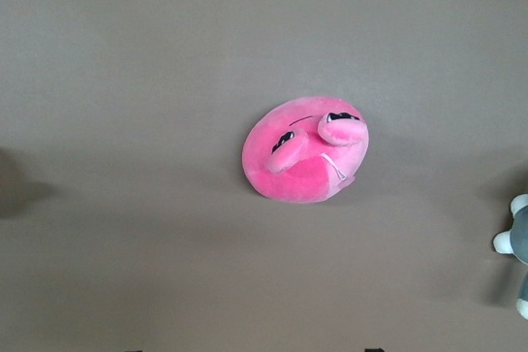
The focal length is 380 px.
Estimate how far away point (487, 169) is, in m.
0.637
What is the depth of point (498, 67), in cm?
59.7
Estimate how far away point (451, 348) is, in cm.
72.0
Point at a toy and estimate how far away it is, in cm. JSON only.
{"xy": [303, 153], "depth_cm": 50.5}
